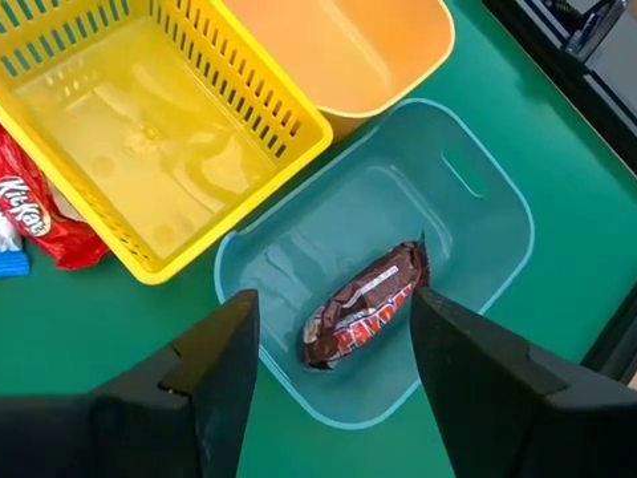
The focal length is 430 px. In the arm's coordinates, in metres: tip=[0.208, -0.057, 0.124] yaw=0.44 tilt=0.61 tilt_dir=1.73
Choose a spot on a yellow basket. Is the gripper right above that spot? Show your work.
Yellow basket: pixel (141, 126)
Where the gripper would land: (271, 325)
Error right in the picture ≈ -0.076 m
Error up in the picture ≈ 0.109 m
Picture right, in the arm's axes = (cos(yaw), sin(yaw)) = (cos(0.44), sin(0.44)) = (0.905, 0.426)
Picture up, in the arm's axes = (-sin(yaw), cos(yaw)) = (-0.426, 0.905)
Move = error right × picture right + error up × picture up = -0.076 × (0.905, 0.426) + 0.109 × (-0.426, 0.905) = (-0.115, 0.066) m
New position = tip + move = (0.208, -0.057) + (-0.115, 0.066) = (0.093, 0.009) m
Distance to move = √((-0.115)² + 0.066²) = 0.133 m
Lined up (within 0.02 m)? 0.133 ≥ 0.02, so no
